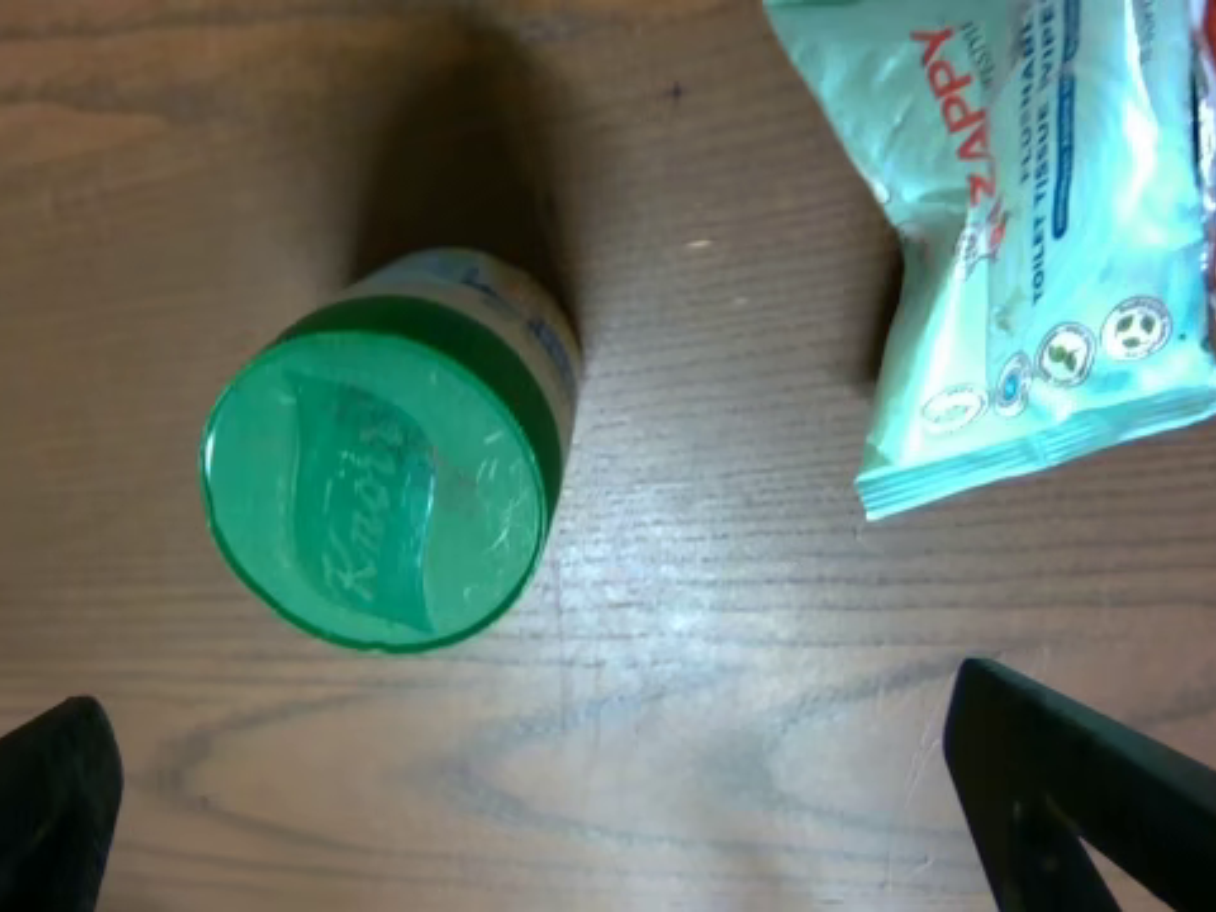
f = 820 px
the green lid breadth = 6cm
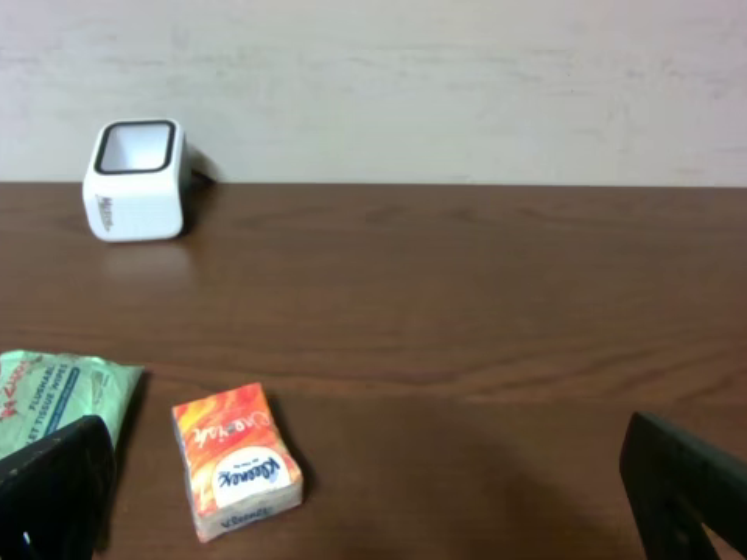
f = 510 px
the orange snack packet breadth = 5cm
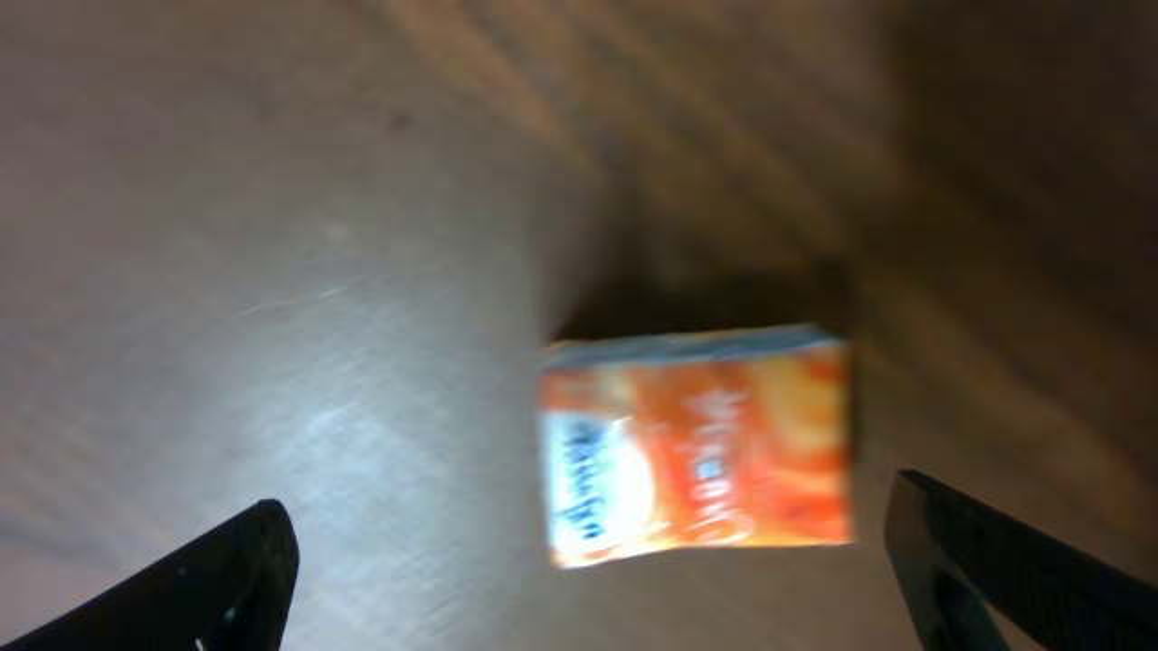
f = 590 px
the packet breadth = 5cm
